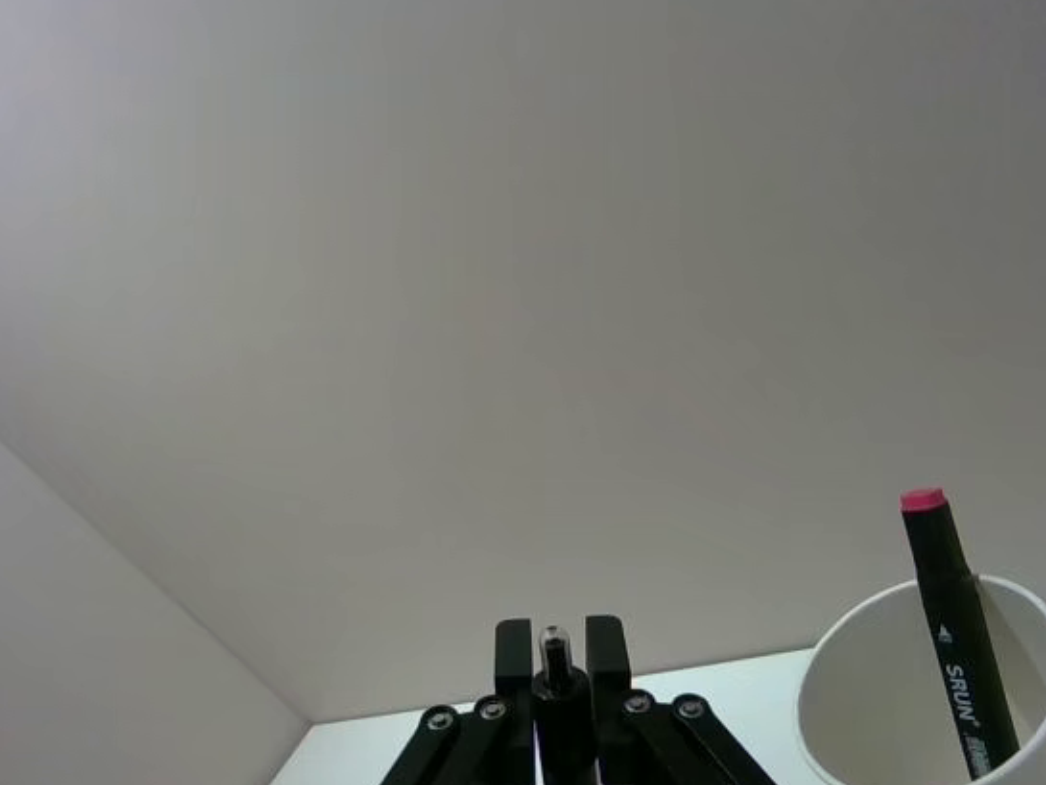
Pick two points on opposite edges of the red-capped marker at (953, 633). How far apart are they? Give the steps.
Real size ≈ 1.7 cm
Edges: (933, 638), (986, 625)
Size in the image = √((986 − 933)² + (638 − 625)²) = 55 px
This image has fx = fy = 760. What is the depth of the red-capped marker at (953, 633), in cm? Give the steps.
Distance = focal length × real size / size in the image = 760 × 1.7 / 55 = 23.5 cm
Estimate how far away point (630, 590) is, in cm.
50.2
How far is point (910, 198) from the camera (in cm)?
28.0
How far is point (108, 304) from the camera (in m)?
0.54
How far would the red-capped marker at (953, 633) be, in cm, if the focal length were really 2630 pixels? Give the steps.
Distance = focal length × real size / size in the image = 2630 × 1.7 / 55 = 81.3 cm
